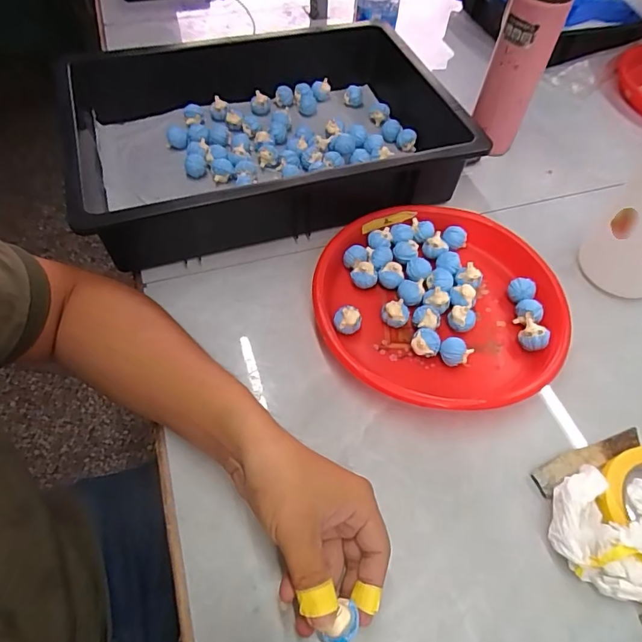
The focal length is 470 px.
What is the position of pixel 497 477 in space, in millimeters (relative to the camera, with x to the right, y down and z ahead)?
(151, 134, 400)

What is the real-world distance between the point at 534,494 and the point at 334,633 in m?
0.20

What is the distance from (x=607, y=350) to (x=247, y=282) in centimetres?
38.3

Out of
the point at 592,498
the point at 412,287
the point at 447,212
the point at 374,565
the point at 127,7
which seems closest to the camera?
the point at 374,565

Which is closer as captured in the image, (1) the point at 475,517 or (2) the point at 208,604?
(2) the point at 208,604

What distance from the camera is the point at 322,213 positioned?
555 mm

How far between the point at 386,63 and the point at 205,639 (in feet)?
2.25

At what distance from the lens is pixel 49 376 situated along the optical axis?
1206 millimetres

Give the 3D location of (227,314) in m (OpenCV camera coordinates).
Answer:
(-0.098, -0.007, 0.490)

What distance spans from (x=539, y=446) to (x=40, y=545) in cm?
44.1

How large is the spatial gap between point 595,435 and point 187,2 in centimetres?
97.2

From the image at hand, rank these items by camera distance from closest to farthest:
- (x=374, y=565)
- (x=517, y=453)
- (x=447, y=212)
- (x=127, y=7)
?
1. (x=374, y=565)
2. (x=517, y=453)
3. (x=447, y=212)
4. (x=127, y=7)

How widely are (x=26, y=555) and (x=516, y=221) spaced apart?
24.69 inches

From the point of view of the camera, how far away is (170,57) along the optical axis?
60.5 centimetres

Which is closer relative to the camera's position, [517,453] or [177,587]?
[177,587]

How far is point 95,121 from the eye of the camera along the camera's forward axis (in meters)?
0.61

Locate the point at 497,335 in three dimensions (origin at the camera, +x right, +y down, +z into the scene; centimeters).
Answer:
(18.2, 1.5, 48.1)

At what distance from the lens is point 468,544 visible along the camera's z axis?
14.57 inches

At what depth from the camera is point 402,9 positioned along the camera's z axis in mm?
1019

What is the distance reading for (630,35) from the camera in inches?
29.83

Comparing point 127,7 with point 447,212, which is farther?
point 127,7

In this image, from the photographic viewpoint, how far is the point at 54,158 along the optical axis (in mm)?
1686

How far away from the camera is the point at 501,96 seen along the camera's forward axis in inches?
23.44
